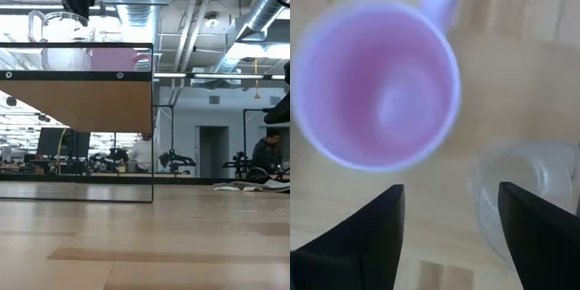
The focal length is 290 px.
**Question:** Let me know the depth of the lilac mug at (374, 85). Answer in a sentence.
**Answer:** The distance from the camera to the lilac mug at (374, 85) is 8.7 in.

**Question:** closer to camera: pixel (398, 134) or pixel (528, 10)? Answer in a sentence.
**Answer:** Of pixel (398, 134) and pixel (528, 10), the one in front from the camera's view is pixel (398, 134).

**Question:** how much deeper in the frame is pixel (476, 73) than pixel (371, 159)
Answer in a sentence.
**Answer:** The range offset of pixel (476, 73) beyond pixel (371, 159) is 2.9 in.

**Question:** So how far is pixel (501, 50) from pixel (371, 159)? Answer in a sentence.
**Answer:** A straight line from pixel (501, 50) to pixel (371, 159) would be 5.6 in long.

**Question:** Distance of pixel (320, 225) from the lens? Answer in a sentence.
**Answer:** Seen from the camera, pixel (320, 225) lies at a depth of 9.5 in.

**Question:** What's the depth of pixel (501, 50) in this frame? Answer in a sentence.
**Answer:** Looking through the camera, pixel (501, 50) is about 9.1 in away.

